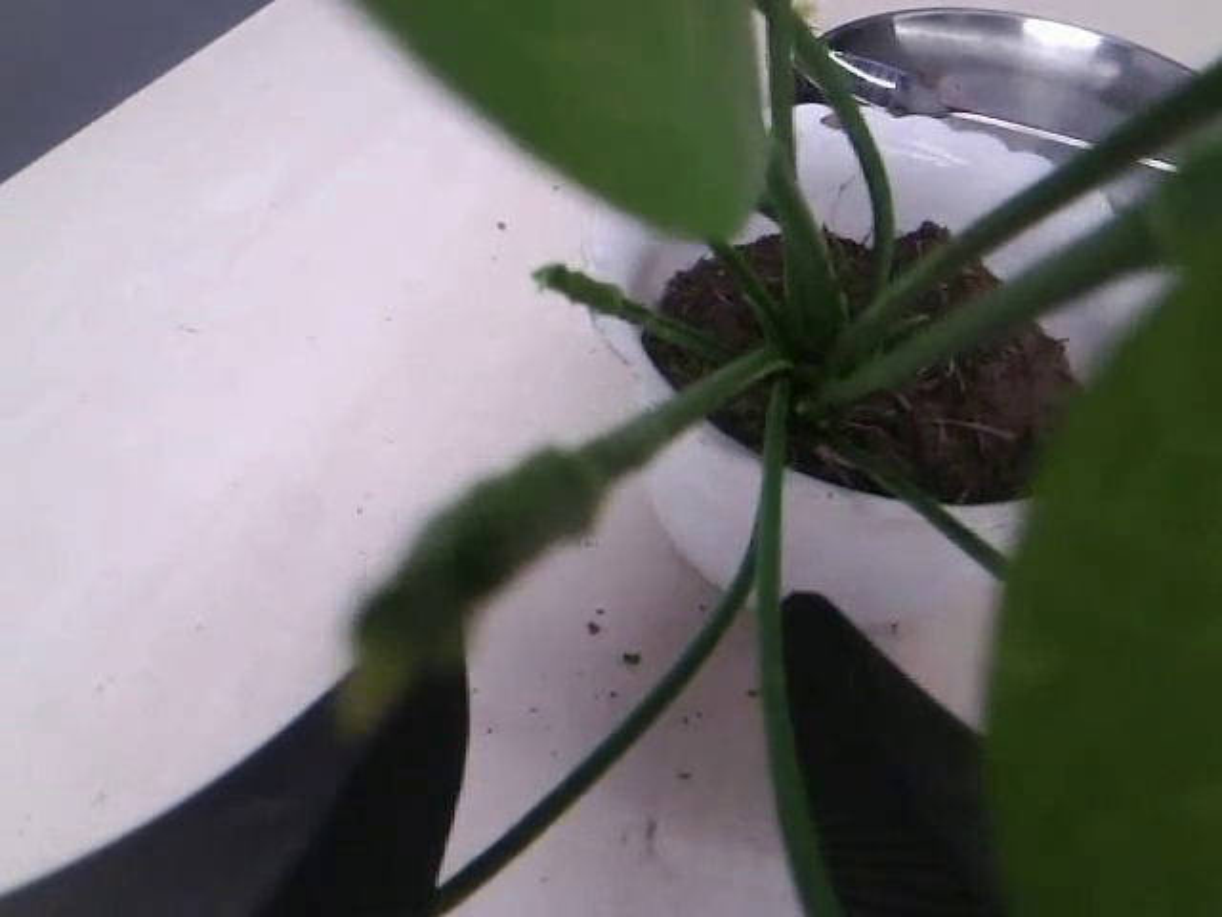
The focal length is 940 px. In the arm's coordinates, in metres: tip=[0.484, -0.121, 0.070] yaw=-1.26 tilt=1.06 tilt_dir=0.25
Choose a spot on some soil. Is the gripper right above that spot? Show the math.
Soil: pixel (965, 428)
Going straight down, the gripper lands at: (564, 874)
Error right in the picture ≈ 0.076 m
Error up in the picture ≈ 0.071 m
Picture right, in the arm's axes = (cos(yaw), sin(yaw)) = (cos(-1.26), sin(-1.26)) = (0.306, -0.952)
Picture up, in the arm's axes = (-sin(yaw), cos(yaw)) = (0.952, 0.306)
Move = error right · picture right + error up · picture up = 0.076 · (0.306, -0.952) + 0.071 · (0.952, 0.306) = (0.091, -0.051) m
Goal = tip + move = (0.484, -0.121) + (0.091, -0.051) = (0.575, -0.172) m
Distance to move = √(0.091² + (-0.051)²) = 0.104 m
Lined up (within 0.02 m)? 0.104 ≥ 0.02, so no
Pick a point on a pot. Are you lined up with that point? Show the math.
Pot: pixel (860, 549)
Going straight down, the gripper lands at: (564, 874)
Error right in the picture ≈ 0.049 m
Error up in the picture ≈ 0.040 m
Picture right, in the arm's axes = (cos(yaw), sin(yaw)) = (cos(-1.26), sin(-1.26)) = (0.306, -0.952)
Picture up, in the arm's axes = (-sin(yaw), cos(yaw)) = (0.952, 0.306)
Move = error right · picture right + error up · picture up = 0.049 · (0.306, -0.952) + 0.040 · (0.952, 0.306) = (0.053, -0.034) m
Goal = tip + move = (0.484, -0.121) + (0.053, -0.034) = (0.537, -0.155) m
Distance to move = √(0.053² + (-0.034)²) = 0.063 m
Lined up (within 0.02 m)? 0.063 ≥ 0.02, so no
